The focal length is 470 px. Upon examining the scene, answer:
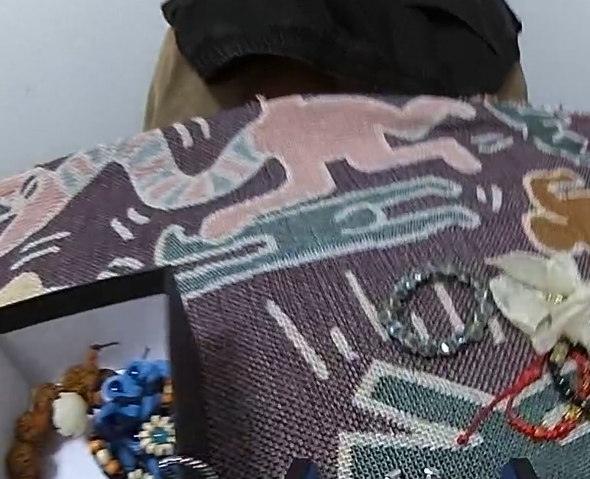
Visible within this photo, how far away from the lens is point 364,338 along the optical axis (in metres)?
0.232

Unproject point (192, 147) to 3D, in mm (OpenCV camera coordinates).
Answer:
(-87, -79, 387)

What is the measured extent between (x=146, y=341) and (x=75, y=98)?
1.540 metres

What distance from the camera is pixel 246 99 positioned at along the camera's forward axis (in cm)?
57.6

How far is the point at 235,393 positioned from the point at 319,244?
0.375 feet

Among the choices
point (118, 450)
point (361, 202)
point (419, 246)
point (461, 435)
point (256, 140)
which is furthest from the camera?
point (256, 140)

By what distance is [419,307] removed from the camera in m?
0.247

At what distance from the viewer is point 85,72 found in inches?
55.98

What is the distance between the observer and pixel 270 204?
332 mm

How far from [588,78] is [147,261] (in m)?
1.122

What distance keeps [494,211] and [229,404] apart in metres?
0.227

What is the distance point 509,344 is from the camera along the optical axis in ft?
0.729

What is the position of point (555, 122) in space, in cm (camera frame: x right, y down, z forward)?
(26.6, -13.9, 43.9)

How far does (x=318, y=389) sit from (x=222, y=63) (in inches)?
16.43

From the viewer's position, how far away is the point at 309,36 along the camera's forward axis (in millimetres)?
550

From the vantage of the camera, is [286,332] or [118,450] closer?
[118,450]

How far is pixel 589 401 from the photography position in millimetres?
187

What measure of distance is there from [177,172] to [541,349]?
0.981 ft

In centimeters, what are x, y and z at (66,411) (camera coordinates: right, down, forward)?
(-10.3, 6.6, 17.9)

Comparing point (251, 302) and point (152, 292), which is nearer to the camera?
point (152, 292)

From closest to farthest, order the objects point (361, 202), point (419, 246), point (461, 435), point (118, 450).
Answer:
point (118, 450) → point (461, 435) → point (419, 246) → point (361, 202)

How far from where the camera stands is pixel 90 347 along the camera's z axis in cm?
20.5

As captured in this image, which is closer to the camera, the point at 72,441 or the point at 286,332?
the point at 72,441
